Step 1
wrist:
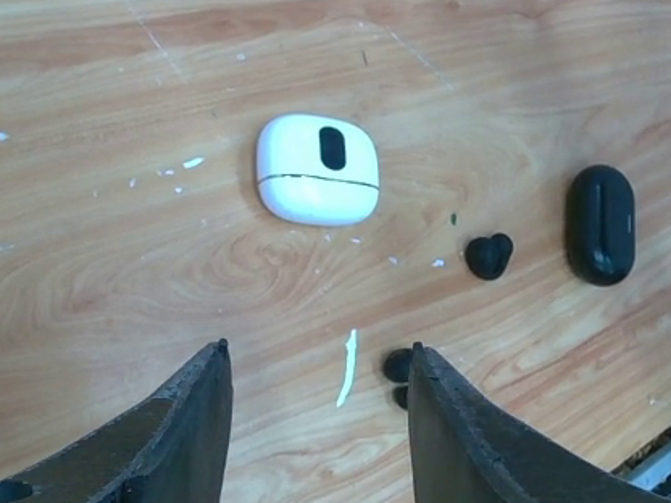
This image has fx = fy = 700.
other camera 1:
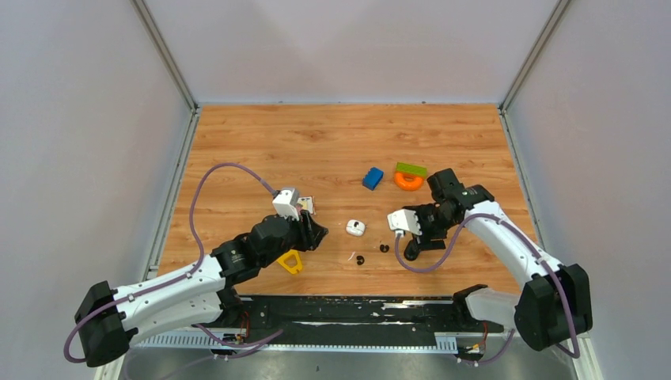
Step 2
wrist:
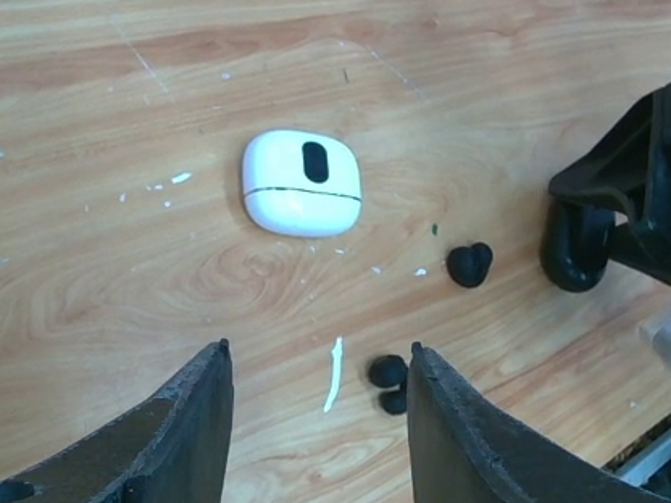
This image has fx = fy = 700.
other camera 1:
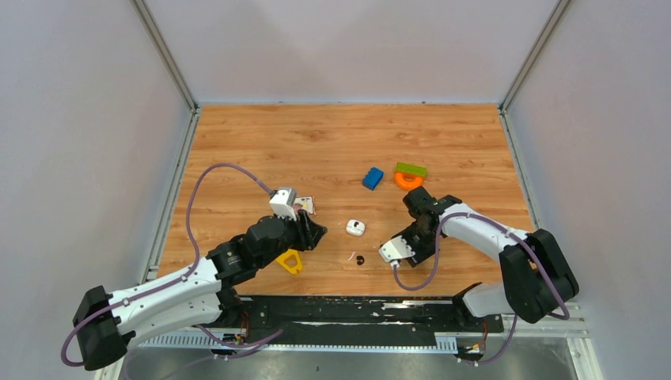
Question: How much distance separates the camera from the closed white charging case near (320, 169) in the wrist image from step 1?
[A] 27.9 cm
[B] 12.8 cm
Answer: A

